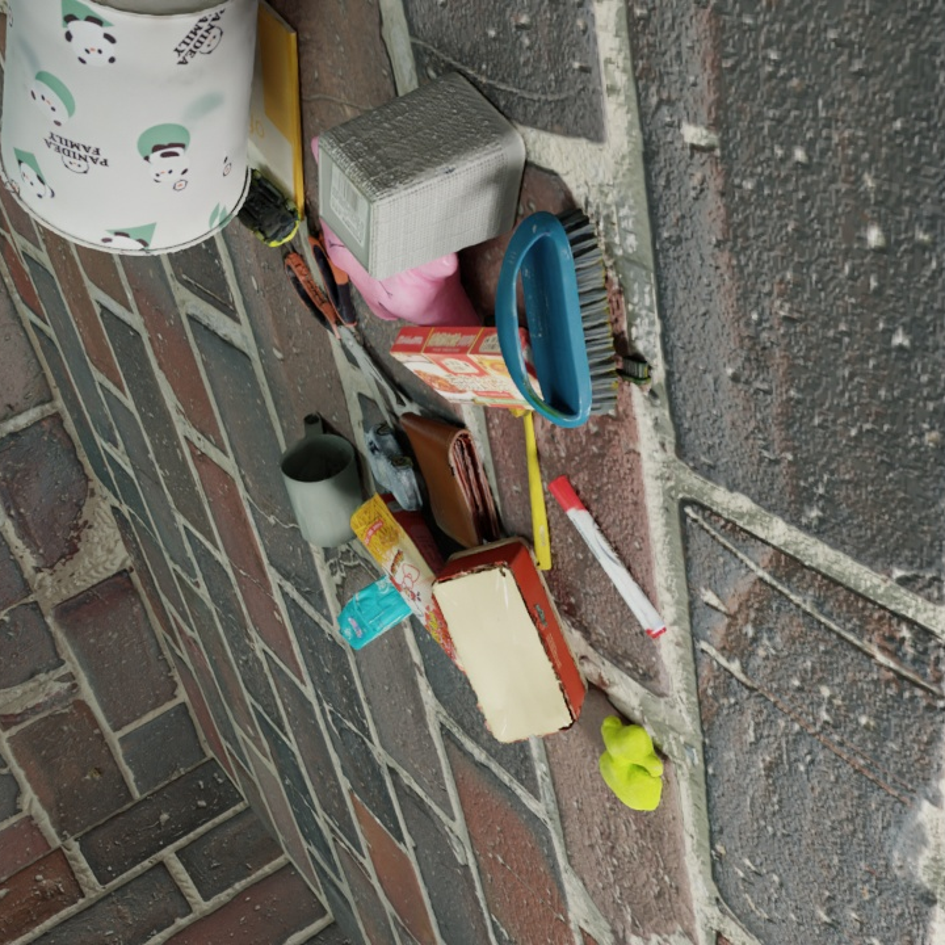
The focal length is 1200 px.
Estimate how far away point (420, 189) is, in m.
0.77
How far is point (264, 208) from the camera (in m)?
1.13
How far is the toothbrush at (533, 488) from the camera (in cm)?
98.9
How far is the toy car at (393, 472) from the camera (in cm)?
118.7
